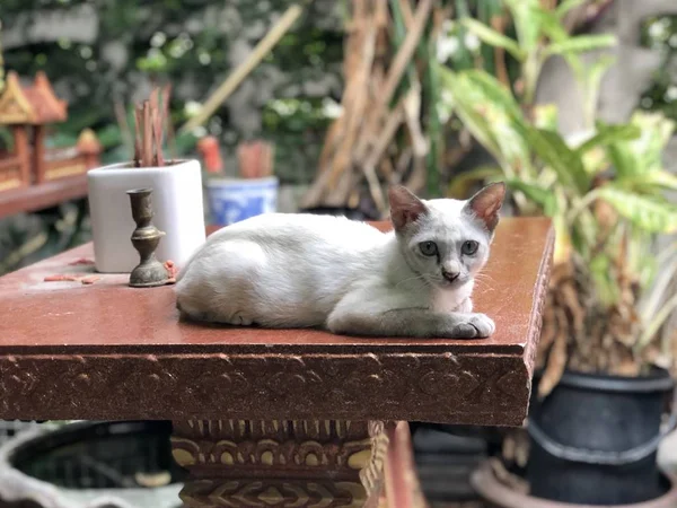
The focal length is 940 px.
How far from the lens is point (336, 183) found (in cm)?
299

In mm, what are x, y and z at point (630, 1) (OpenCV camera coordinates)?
(917, -792, 2949)

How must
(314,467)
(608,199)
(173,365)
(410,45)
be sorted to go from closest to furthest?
(173,365)
(314,467)
(608,199)
(410,45)

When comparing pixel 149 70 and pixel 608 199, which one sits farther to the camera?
pixel 149 70

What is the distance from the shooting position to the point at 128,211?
151 cm

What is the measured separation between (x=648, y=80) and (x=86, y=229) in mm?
1945

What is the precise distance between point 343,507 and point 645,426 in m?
1.37

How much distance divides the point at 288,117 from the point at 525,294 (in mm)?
2146

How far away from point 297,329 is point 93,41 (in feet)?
8.37

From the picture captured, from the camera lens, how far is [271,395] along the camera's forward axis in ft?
3.51

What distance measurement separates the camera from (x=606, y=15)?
2.98m

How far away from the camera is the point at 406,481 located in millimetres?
2100

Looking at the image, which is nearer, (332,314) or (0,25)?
(332,314)

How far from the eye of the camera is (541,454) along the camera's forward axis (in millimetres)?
2496

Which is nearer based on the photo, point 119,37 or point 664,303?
point 664,303

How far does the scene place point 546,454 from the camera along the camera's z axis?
248cm

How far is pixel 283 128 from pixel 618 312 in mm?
1394

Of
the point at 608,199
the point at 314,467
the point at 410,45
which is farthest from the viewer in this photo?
the point at 410,45

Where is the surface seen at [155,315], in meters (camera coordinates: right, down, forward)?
(-0.24, 0.08, 1.25)

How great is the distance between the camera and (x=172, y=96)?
340 centimetres

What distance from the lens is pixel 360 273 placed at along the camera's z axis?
1.16 meters

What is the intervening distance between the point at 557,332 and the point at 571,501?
1.45 ft

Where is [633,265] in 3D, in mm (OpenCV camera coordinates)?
(813, 33, 2586)
